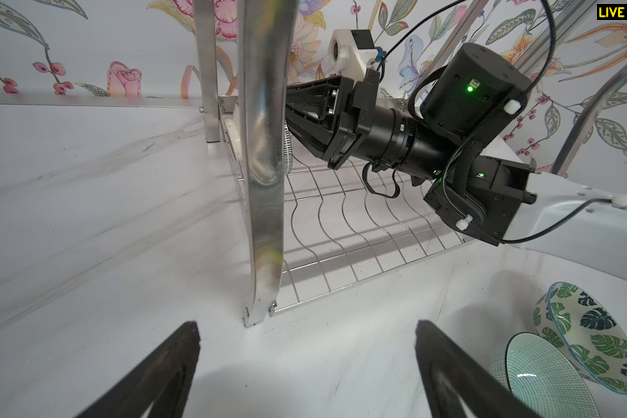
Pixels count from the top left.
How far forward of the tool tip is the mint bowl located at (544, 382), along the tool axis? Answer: ~12.0 cm
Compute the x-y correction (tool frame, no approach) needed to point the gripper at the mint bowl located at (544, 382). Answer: 32.6 cm right / 26.7 cm down
